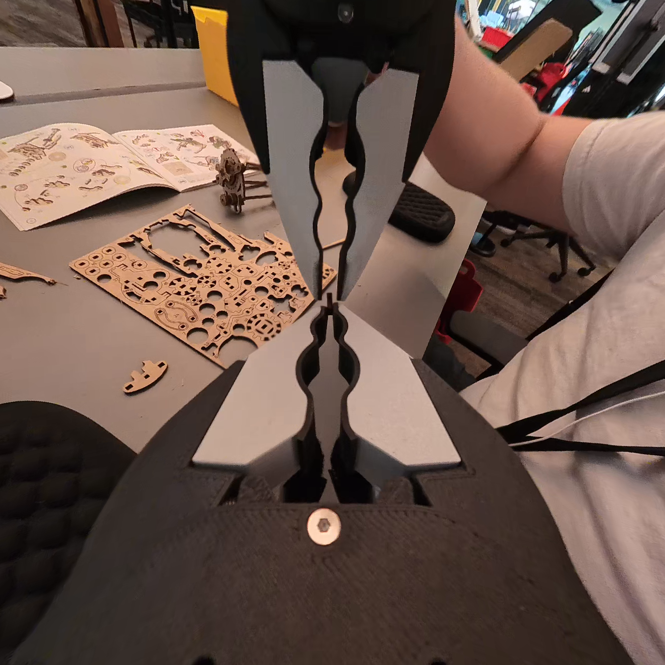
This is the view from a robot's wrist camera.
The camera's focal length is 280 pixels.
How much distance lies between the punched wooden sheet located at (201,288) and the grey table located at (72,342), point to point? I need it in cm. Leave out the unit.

9.9

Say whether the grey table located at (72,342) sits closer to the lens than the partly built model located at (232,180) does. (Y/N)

Y

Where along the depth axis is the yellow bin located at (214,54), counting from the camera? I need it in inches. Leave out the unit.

18.8

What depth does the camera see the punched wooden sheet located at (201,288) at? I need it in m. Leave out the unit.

0.255

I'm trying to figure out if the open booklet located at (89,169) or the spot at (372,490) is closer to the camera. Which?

spot at (372,490)

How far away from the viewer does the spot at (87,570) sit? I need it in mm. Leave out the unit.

48

